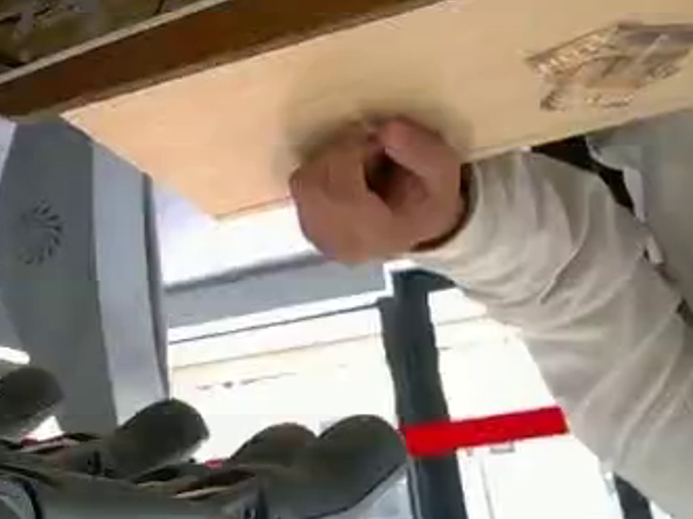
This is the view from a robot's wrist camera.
Now determine: point column 132, row 266 or point column 518, row 474, which is farther from the camera?
(A) point column 518, row 474
(B) point column 132, row 266
A
What distance separates point column 289, row 74 from the camera?
(A) 0.3 m
(B) 0.5 m
(C) 0.2 m
(D) 0.1 m
B
Depth of point column 421, row 505 from the viewer?
(A) 1.0 m
(B) 3.7 m
(C) 7.1 m
(D) 1.9 m
B
If you measured straight from point column 132, row 266 to point column 518, row 474 with a ruler, what would you get?
(A) 0.3 m
(B) 1.3 m
(C) 2.6 m
(D) 0.6 m
C
